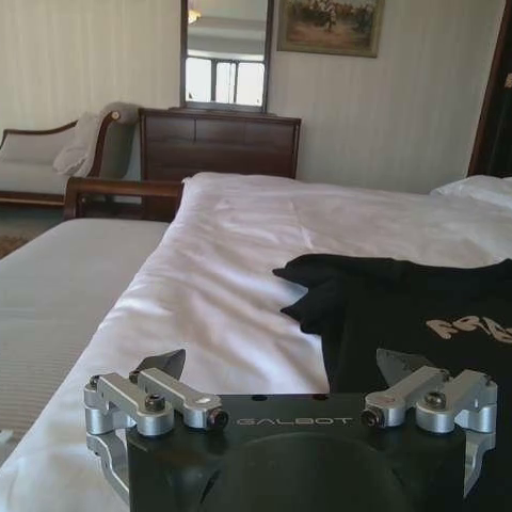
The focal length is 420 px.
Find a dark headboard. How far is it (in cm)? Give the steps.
Location: (185, 143)
Opposite edges: (141, 145), (298, 145)
Span in pixels = 298 - 141 = 157 px
True span ~ 113.3 cm
Distance from the camera = focal length * true span / span in pixels = 420 * 113.3 / 157 = 303.1 cm
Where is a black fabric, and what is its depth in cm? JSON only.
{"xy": [505, 320], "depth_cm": 53.2}
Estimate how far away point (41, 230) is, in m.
2.911
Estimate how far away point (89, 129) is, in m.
3.021
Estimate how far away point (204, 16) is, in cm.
314.9
